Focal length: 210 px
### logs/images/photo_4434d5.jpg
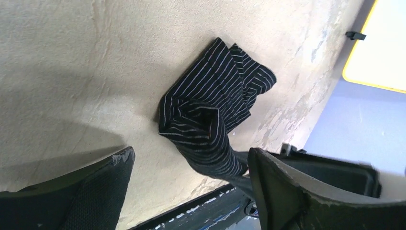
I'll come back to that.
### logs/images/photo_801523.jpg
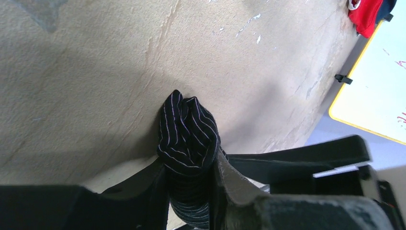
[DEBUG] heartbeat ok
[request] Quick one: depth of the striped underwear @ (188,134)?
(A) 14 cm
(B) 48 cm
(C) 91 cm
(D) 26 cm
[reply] A
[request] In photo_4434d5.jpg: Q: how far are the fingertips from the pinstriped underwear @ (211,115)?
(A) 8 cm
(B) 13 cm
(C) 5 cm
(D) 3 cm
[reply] D
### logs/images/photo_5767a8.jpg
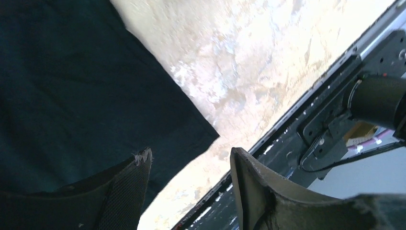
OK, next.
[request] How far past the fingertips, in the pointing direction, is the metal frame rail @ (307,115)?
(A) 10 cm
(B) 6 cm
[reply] A
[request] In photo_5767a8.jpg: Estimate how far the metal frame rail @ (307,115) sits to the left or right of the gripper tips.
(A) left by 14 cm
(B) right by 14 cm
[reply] B
